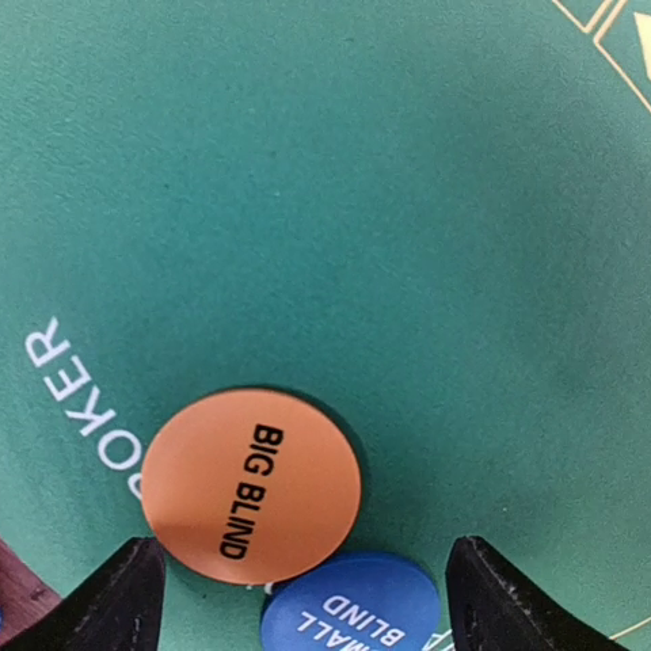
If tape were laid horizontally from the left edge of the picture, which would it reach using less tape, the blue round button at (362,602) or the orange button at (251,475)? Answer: the orange button
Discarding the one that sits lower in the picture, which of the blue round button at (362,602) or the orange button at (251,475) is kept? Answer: the orange button
